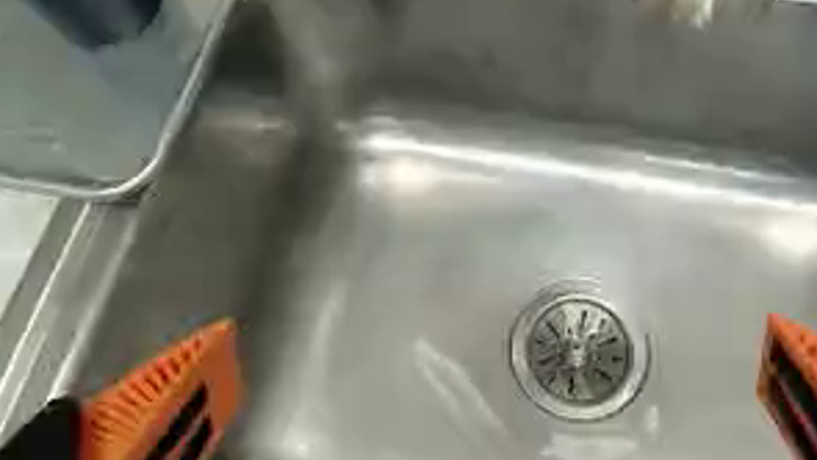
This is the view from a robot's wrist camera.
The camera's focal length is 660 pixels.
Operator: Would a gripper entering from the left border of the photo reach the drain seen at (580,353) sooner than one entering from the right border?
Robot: No
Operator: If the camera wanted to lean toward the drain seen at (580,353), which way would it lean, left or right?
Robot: Right
